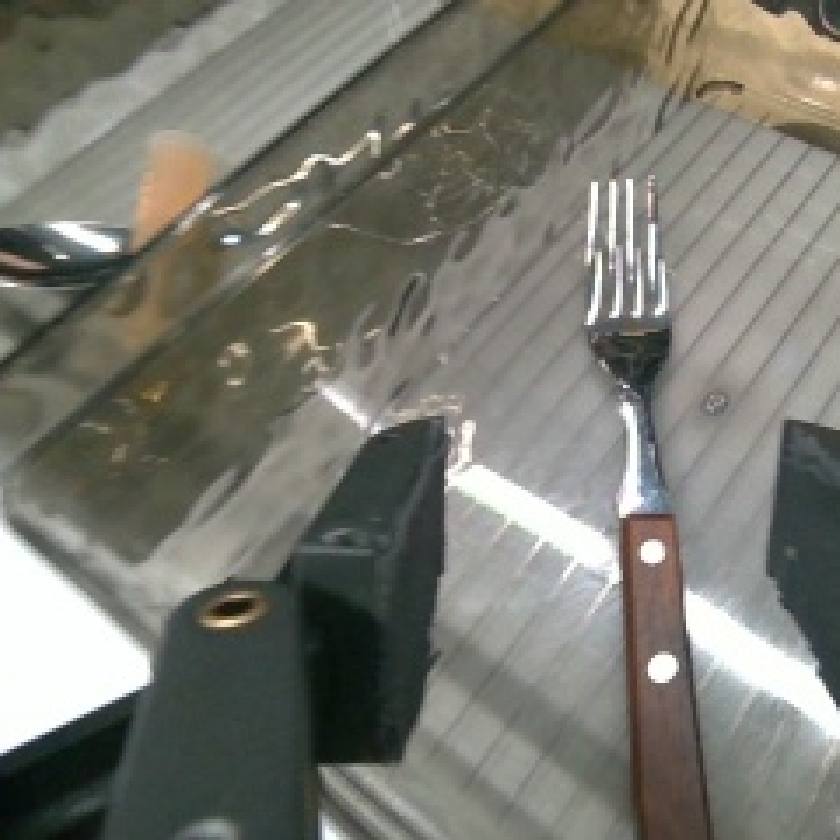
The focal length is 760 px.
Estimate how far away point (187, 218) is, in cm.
15.4
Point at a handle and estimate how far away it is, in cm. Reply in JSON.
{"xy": [673, 806], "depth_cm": 15.8}
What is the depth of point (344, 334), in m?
0.193
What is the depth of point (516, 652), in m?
0.183
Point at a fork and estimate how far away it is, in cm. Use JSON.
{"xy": [624, 271], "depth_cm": 23.8}
